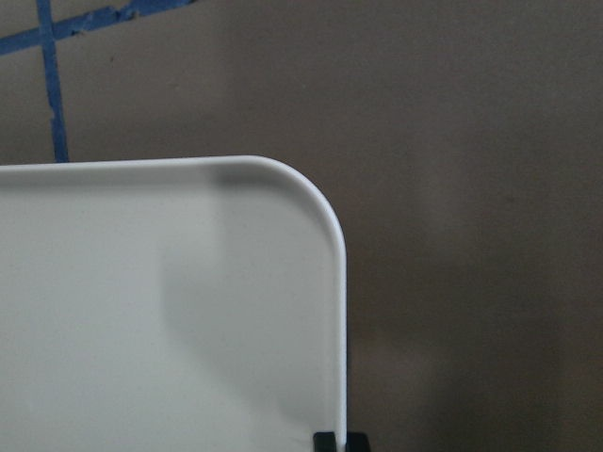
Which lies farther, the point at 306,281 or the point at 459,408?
the point at 459,408

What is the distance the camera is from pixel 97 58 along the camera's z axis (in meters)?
0.236

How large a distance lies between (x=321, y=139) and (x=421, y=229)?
0.060 meters

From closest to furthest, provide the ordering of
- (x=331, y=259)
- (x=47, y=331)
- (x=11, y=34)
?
(x=331, y=259) → (x=47, y=331) → (x=11, y=34)

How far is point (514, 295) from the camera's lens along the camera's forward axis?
0.585 feet

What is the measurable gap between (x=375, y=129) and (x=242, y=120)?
0.065 m

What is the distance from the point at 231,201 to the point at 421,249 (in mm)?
84

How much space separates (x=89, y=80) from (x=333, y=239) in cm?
17.2

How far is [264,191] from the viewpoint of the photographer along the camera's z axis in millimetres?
167

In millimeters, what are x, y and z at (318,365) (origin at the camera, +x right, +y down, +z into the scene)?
(6, 54, 165)

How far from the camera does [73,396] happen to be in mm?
185

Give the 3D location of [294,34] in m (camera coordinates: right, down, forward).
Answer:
(-0.004, -0.087, 0.199)

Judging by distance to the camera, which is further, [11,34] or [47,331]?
[11,34]

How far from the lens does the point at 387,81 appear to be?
18.7 centimetres

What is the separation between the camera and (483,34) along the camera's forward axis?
0.173m

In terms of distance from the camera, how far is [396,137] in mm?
188

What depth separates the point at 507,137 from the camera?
174 millimetres

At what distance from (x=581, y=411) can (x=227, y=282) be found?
0.151 metres

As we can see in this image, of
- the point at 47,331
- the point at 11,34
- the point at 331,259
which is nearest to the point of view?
the point at 331,259

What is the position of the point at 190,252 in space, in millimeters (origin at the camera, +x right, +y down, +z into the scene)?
(-44, 11, 171)

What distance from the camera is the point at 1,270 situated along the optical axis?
0.620 ft

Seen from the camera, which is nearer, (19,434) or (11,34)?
(19,434)

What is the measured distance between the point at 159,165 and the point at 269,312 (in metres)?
0.071
